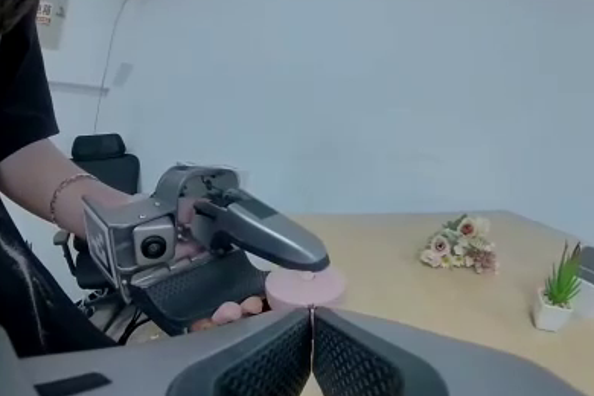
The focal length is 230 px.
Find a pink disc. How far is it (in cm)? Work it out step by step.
Pixel: (305, 288)
Edges: (265, 290), (344, 284)
Span in pixels = sqrt((344 - 265)**2 + (290 - 284)**2) = 79 px
Physical span ~ 4.8 cm
Distance = focal length * physical span / span in pixels = 230 * 4.8 / 79 = 14.0 cm
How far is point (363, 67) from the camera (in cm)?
96.3
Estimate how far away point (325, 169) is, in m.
1.088
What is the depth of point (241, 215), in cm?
15.8
